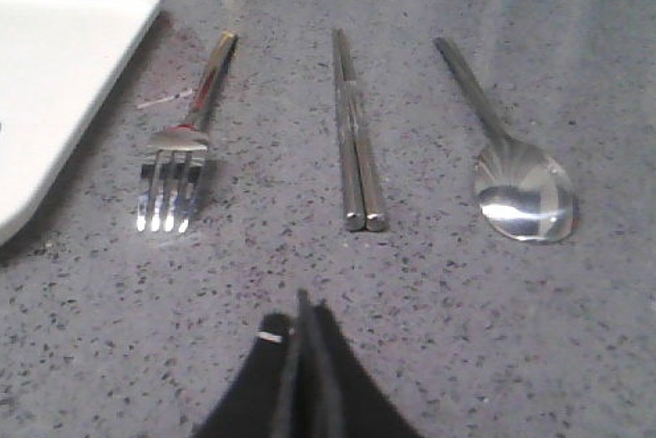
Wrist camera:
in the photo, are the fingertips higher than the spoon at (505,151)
no
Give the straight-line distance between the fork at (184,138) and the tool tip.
0.150 m
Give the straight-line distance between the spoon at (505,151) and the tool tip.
0.188 m
